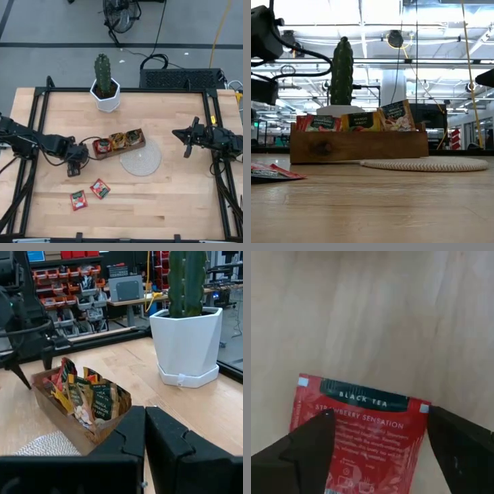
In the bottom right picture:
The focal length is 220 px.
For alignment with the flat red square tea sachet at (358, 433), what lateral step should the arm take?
1.1 cm left
